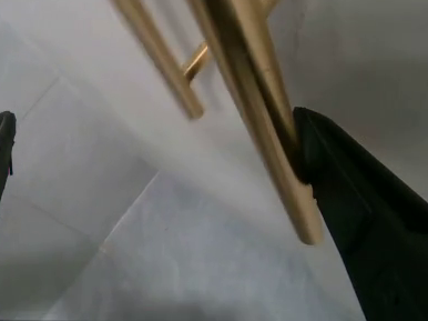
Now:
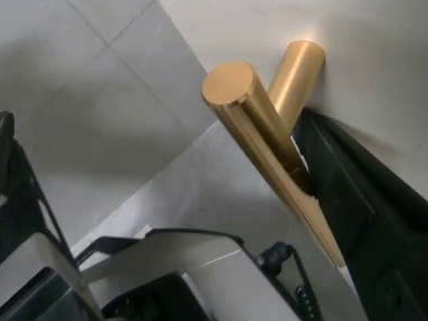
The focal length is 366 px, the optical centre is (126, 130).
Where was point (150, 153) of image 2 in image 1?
[51, 274]
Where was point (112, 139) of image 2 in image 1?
[2, 271]
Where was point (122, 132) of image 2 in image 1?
[12, 261]
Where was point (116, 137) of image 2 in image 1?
[7, 267]
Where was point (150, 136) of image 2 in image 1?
[47, 256]
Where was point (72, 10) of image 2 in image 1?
out of view
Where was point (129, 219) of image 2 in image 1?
out of view
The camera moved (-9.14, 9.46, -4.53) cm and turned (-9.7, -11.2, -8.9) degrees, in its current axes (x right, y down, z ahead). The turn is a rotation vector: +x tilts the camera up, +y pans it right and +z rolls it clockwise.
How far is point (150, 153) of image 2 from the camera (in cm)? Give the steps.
Same point in image 1: (51, 274)
Lens distortion: small
Without the rotation = (51, 274) rotated by (9.7, 11.2, 8.9) degrees = (110, 197)
Shift in y = 197 - 153 = 44 px
Pixels from centre = 197 - 130 = 67 px
Depth = (focal length · move down - pixels from centre · move ahead) / shift = (366 · 9.46 - 67 · (-4.53)) / 44 = (3462.36 - (-303.51)) / 44 = 3765.87 / 44 = 85.6 cm
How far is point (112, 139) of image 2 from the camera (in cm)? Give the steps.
Same point in image 1: (2, 271)
Lens distortion: small
Without the rotation = (2, 271) rotated by (9.7, 11.2, 8.9) degrees = (68, 185)
Shift in y = 185 - 139 = 46 px
Pixels from centre = 185 - 130 = 55 px
Depth = (focal length · move down - pixels from centre · move ahead) / shift = (366 · 9.46 - 55 · (-4.53)) / 46 = (3462.36 - (-249.15)) / 46 = 3711.51 / 46 = 80.7 cm
